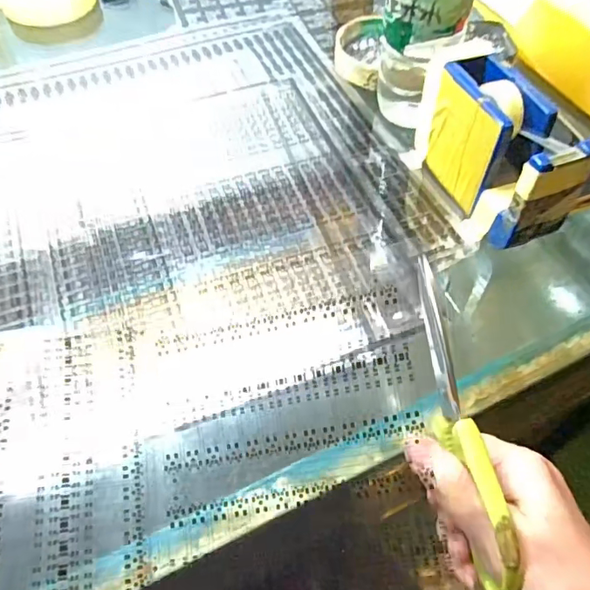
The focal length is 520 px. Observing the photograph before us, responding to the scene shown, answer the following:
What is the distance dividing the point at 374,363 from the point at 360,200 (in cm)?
14.5

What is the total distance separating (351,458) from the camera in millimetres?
287

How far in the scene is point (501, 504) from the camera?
21.7 cm

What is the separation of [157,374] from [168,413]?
2.4cm

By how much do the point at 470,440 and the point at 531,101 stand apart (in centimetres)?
23.9

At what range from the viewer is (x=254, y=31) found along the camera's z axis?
553 millimetres

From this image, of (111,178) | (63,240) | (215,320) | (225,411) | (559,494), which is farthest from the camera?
(111,178)

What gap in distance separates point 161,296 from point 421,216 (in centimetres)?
19.8

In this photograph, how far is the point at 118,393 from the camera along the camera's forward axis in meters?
0.29

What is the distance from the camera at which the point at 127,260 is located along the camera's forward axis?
37.1cm

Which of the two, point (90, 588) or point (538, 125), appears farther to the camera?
point (538, 125)

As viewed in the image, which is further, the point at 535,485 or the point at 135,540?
the point at 135,540

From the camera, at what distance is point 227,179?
42.0 centimetres

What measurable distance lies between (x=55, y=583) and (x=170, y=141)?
33.6 centimetres

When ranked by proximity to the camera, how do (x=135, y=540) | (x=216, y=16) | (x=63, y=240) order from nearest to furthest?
(x=135, y=540) < (x=63, y=240) < (x=216, y=16)

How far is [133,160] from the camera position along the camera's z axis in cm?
43.5

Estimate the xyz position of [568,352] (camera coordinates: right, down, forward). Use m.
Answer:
(0.178, 0.038, 0.323)

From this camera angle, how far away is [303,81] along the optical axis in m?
0.50

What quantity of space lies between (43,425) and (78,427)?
18mm

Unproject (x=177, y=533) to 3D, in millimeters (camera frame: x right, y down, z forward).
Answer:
(-59, 122, 259)

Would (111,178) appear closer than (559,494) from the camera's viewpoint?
No

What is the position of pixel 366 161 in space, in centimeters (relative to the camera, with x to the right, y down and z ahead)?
(5.9, -10.8, 43.1)

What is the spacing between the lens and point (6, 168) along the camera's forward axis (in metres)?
0.43
